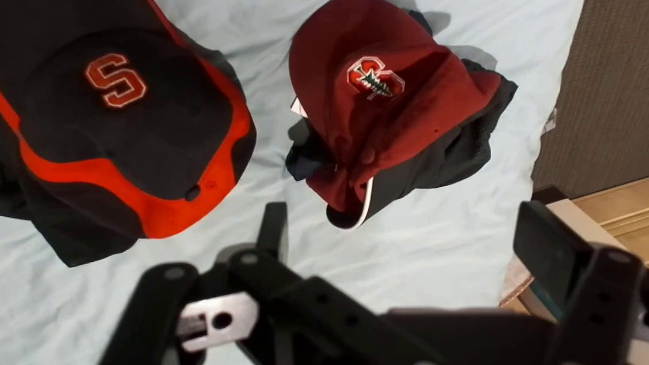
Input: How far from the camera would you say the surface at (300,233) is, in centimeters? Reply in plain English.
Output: The depth of the surface at (300,233) is 59.5 cm.
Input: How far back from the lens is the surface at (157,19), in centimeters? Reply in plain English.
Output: The surface at (157,19) appears at a camera distance of 35.8 cm.
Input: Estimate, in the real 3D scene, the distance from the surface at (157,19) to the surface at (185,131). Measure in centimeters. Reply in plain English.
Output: The vector from the surface at (157,19) to the surface at (185,131) has a length of 11.1 cm.
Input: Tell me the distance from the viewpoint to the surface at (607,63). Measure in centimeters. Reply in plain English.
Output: The surface at (607,63) has a depth from the camera of 163.9 cm.
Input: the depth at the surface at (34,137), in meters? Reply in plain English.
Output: The surface at (34,137) has a depth from the camera of 0.312 m.
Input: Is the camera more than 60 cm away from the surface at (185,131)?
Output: No.
